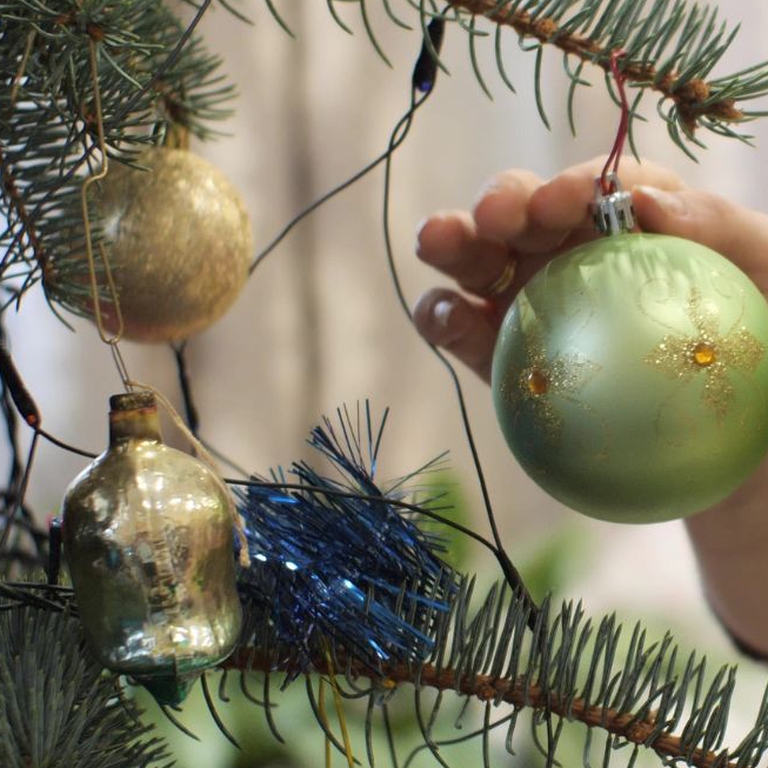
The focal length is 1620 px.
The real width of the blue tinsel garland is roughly 2.2 inches.
